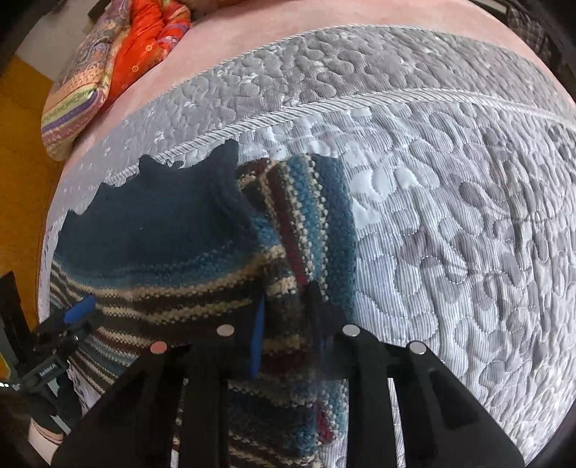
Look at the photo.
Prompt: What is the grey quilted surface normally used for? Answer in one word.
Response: Sleeping

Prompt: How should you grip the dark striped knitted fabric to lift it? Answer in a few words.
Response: Pinch a raised fold gently.

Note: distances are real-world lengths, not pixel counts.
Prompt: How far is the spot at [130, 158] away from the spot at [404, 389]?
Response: 14.3 inches.

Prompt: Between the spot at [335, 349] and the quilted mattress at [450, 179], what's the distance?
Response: 5.2 inches.

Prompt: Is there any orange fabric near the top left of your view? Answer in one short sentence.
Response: Yes, there is orange fabric near the top left.

